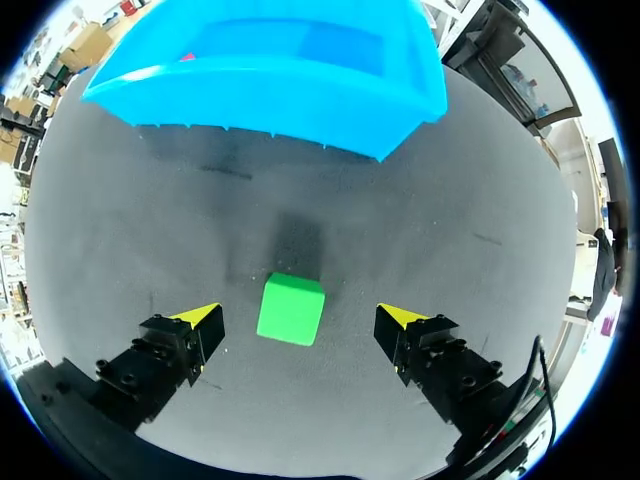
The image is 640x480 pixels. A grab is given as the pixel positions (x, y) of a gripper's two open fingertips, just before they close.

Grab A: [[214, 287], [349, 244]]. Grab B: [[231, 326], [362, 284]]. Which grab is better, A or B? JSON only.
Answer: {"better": "B", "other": "slips"}

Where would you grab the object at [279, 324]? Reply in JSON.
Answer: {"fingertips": [[248, 293], [335, 311]]}

